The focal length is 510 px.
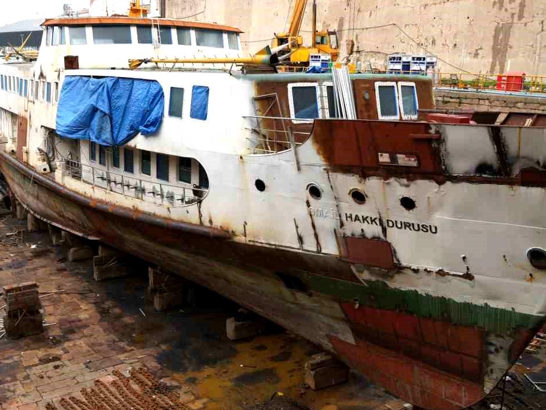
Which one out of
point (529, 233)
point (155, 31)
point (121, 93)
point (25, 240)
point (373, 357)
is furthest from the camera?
point (25, 240)

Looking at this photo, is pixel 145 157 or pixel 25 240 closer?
pixel 145 157

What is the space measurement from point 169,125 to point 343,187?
13.2 ft

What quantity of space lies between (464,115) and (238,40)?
7.99 meters

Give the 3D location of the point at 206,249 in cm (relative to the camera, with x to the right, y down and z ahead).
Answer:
(-125, 82, 957)

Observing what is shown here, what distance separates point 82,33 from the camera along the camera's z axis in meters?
12.6

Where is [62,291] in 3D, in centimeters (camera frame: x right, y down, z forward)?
(-525, 216, 1254)

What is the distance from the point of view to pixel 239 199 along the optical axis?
867cm

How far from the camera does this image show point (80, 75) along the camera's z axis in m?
11.7

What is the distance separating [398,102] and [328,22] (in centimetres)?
2323

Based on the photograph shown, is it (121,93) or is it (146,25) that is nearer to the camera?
(121,93)

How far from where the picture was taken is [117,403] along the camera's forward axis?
843cm

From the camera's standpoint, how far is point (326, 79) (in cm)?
825

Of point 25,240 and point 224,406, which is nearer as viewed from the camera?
point 224,406

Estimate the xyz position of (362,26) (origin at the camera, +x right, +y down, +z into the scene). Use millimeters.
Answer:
(4904, -9831, 27968)

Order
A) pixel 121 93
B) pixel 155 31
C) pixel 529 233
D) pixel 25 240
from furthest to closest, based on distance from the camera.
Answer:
pixel 25 240 > pixel 155 31 > pixel 121 93 > pixel 529 233

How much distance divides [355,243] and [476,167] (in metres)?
1.99

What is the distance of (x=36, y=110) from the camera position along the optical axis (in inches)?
571

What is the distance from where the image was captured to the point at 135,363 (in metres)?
9.67

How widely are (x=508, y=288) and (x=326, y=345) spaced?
137 inches

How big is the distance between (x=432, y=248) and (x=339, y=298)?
6.10 ft

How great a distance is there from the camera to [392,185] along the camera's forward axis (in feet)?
22.9

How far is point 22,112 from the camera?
16.1m
